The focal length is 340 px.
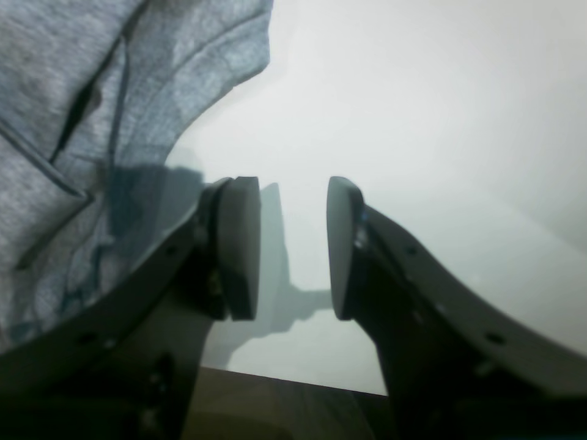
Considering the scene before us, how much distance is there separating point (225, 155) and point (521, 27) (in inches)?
6.13

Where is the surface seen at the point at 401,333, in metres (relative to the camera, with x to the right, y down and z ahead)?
(0.024, 0.025, 0.072)

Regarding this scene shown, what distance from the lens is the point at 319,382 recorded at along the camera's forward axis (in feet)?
0.708

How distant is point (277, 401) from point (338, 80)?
188mm

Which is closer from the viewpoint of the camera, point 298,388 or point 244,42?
point 244,42

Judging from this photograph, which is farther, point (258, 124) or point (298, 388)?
point (298, 388)

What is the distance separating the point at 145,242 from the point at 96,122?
5.3 cm

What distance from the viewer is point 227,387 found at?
19.6cm

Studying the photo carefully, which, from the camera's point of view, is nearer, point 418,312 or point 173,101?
point 418,312

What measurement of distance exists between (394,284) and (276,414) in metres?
0.180

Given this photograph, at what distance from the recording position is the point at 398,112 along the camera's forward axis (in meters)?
0.158

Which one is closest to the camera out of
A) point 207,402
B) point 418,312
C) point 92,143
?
point 418,312

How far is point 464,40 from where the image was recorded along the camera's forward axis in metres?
0.153

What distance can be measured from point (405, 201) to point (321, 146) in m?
0.057

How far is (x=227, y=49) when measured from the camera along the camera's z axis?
13.0 centimetres

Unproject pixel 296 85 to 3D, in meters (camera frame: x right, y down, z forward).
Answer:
(0.001, -0.057, 0.144)

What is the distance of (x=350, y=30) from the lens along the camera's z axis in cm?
14.1

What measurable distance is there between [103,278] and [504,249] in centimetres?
22.8

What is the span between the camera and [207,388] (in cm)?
19.3

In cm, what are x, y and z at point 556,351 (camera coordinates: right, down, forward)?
(4.3, 2.1, 5.2)

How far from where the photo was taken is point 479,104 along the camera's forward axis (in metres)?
0.167

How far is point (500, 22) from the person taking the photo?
0.504 ft

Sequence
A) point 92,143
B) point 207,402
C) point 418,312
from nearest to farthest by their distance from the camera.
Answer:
point 418,312, point 92,143, point 207,402
